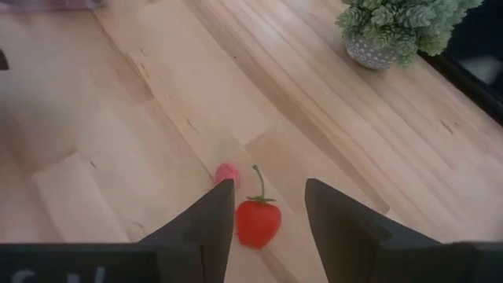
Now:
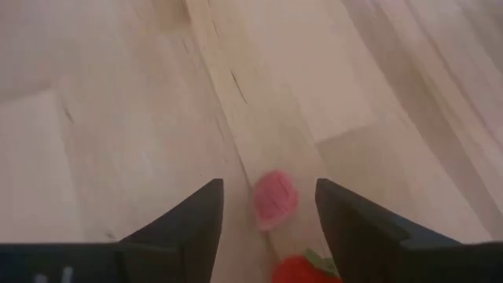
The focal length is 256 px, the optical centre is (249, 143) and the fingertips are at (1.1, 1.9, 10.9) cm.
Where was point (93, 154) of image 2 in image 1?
[115, 182]
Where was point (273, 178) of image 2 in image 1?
[223, 167]
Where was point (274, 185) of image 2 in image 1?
[225, 170]
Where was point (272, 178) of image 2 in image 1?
[222, 167]
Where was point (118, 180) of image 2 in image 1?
[134, 193]
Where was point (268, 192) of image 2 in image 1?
[222, 173]
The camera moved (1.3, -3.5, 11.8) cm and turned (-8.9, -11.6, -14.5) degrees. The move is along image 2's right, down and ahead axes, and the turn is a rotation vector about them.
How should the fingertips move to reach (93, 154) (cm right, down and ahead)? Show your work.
Same point in image 1: (115, 182)
Lens distortion: small
With the camera's turn undone = (115, 182) rotated by (8.9, 11.6, 14.5) degrees = (175, 115)
Shift in x = 175 − 93 = 82 px
Pixels from centre = 175 − 249 = -74 px
Depth = (focal length × move right − pixels from centre × move ahead) / shift = (256 × 1.3 − (-74) × 11.8) / 82 = (332.8 − (-873.2)) / 82 = 1206 / 82 = 14.7 cm
Right of the camera = (x − centre x) × depth / focal length = (93 − 249) × 14.7 / 256 = -9.0 cm
Down from the camera = (y − centre y) × depth / focal length = (154 − 143) × 14.7 / 256 = 0.6 cm
From the fingertips = (right, down, depth) − fingertips = (-9.0, 0.6, 14.7) − (1.1, 1.9, 10.9) = (-10.1, -1.3, 3.8) cm
Is that point where the fingertips would close? no
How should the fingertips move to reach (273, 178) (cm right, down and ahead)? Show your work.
Same point in image 1: (223, 167)
Lens distortion: small
With the camera's turn undone = (223, 167) rotated by (8.9, 11.6, 14.5) degrees = (274, 127)
Shift in y = 127 − 178 = -51 px
Pixels from centre = 127 − 143 = -16 px
Depth = (focal length × move down − pixels from centre × move ahead) / shift = (256 × (-3.5) − (-16) × 11.8) / (-51) = (-896 − (-188.8)) / (-51) = -707.2 / (-51) = 13.9 cm
Right of the camera = (x − centre x) × depth / focal length = (273 − 249) × 13.9 / 256 = 1.3 cm
Down from the camera = (y − centre y) × depth / focal length = (178 − 143) × 13.9 / 256 = 1.9 cm
From the fingertips = (right, down, depth) − fingertips = (1.3, 1.9, 13.9) − (1.1, 1.9, 10.9) = (0.2, 0.0, 3.0) cm
Is that point where the fingertips would close? no
